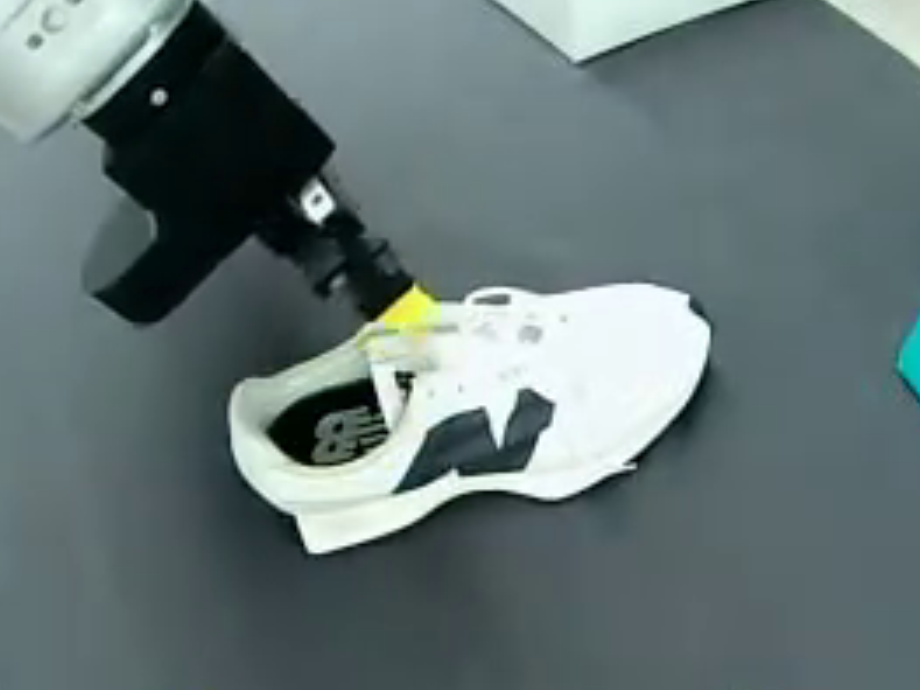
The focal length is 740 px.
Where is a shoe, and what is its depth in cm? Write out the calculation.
Pixel: (533, 397)
Opposite edges: (237, 459), (708, 352)
Size in the image = √((708 − 237)² + (459 − 352)²) = 483 px
Actual size ≈ 28.1 cm
Depth = focal length × actual size / size in the image = 740 × 28.1 / 483 = 43.1 cm
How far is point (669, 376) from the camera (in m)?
0.419
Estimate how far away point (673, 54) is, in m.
0.595
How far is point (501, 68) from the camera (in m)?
0.618
